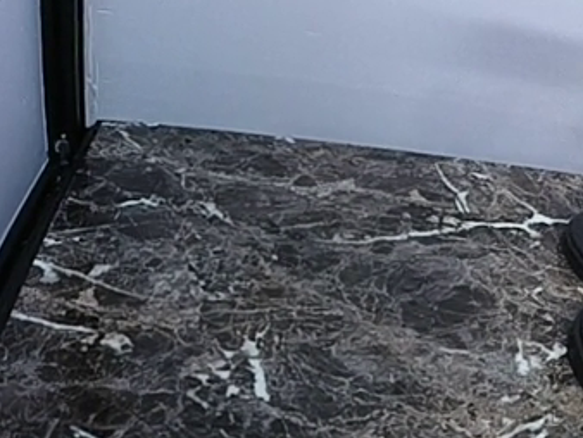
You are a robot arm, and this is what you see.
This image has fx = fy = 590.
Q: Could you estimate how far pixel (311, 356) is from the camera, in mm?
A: 296 millimetres
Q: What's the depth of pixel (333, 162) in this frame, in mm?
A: 462 millimetres
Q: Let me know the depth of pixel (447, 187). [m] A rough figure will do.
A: 0.46 metres
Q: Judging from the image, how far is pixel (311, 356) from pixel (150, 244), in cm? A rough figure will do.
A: 12 centimetres
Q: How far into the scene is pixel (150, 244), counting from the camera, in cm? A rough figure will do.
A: 35 centimetres
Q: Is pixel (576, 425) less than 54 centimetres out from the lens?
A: yes
